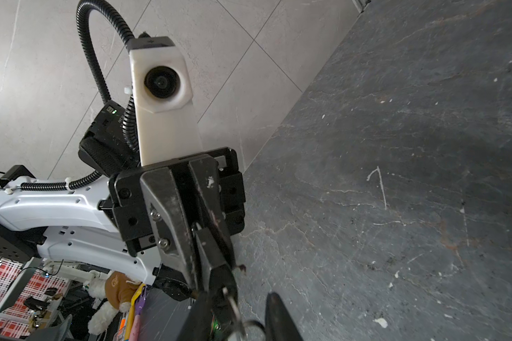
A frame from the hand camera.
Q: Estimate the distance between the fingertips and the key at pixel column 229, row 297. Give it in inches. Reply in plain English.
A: 0.3 inches.
